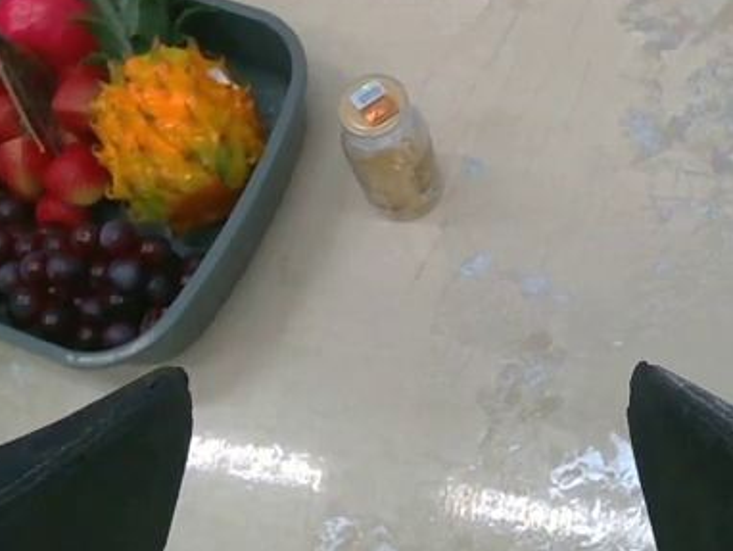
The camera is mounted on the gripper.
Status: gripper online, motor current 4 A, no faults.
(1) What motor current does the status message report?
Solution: The status message reports a motor current of 4 A.
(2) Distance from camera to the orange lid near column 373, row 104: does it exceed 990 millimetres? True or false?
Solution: False
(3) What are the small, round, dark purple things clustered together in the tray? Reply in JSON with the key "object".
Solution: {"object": "grapes"}
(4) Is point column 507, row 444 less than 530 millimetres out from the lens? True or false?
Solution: True
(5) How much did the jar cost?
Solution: The photo can't tell me what the jar cost.
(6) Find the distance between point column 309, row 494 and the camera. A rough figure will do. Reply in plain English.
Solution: It's roughly 434 millimetres from the lens.
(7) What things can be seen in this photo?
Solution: A grey-green tray of fruit, a glass jar with a lid, and two dark gripper fingers are in view over a shiny beige surface.
